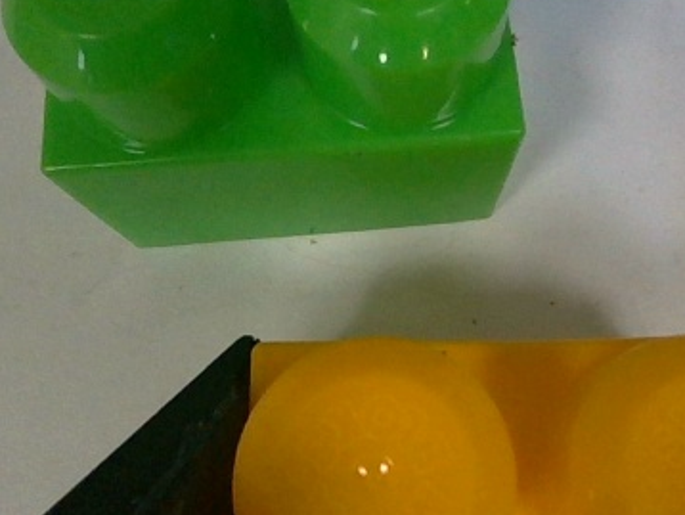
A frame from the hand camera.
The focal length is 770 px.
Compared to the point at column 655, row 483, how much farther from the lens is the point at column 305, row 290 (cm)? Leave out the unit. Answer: 6.3
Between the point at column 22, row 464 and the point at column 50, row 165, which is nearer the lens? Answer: point at column 50, row 165
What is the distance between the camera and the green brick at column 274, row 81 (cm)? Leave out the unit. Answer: 9.8
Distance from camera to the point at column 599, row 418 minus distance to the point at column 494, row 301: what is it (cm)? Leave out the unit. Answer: -5.7
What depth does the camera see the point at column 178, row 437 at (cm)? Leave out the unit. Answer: 8.1
